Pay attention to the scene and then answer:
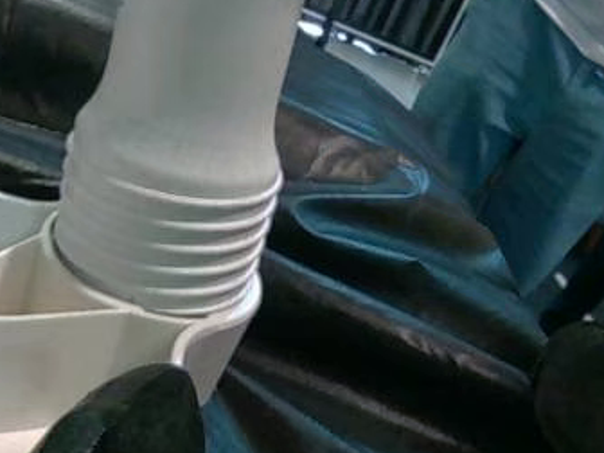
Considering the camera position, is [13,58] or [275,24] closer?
[275,24]

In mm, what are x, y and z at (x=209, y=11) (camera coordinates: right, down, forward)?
(-19, -43, 153)

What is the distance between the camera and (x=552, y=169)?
1.058 meters

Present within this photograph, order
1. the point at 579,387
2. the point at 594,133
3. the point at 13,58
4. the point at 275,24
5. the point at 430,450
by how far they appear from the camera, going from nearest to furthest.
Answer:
the point at 579,387, the point at 275,24, the point at 430,450, the point at 13,58, the point at 594,133

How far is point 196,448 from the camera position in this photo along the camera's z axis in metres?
0.098

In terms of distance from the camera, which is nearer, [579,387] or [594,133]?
[579,387]

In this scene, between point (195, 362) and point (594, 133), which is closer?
point (195, 362)

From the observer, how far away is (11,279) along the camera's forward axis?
0.589 feet

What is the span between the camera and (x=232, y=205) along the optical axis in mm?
169

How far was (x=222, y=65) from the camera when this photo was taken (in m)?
0.158

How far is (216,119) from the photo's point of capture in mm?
163

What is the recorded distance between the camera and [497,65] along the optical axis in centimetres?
104.5

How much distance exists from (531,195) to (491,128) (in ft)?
0.383

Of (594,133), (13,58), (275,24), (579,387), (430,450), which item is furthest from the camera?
(594,133)

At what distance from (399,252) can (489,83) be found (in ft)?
2.625

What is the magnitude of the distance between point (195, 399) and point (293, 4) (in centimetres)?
9.6

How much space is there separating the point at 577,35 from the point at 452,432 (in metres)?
0.865

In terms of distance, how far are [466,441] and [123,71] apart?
156mm

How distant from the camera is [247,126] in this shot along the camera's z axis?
168 mm

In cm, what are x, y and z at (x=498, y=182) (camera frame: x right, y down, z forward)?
(30.4, -6.6, 112.7)

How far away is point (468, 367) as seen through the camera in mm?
254

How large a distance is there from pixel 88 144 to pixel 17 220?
0.044 m

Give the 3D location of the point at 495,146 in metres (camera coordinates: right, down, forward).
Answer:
(0.287, -0.117, 1.088)
